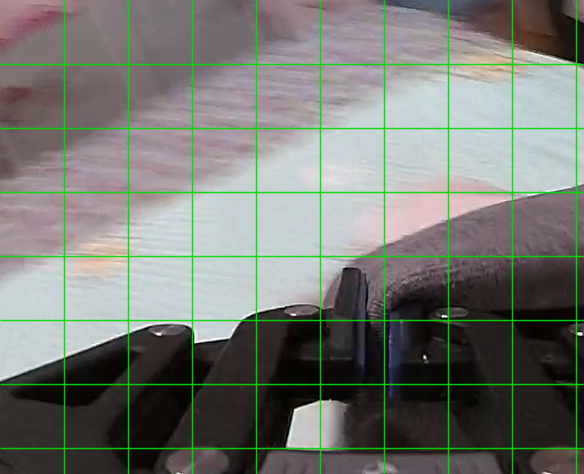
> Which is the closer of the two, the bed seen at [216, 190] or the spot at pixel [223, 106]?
the bed seen at [216, 190]
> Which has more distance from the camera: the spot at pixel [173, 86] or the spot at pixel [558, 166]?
the spot at pixel [173, 86]
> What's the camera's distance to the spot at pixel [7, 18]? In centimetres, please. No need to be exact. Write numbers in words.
two hundred sixteen centimetres
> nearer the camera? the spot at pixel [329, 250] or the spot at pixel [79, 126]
the spot at pixel [329, 250]
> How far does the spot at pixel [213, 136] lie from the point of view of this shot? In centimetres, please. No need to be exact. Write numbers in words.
one hundred four centimetres
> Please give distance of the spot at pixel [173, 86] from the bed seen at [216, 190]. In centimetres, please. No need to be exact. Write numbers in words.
one hundred sixty-nine centimetres
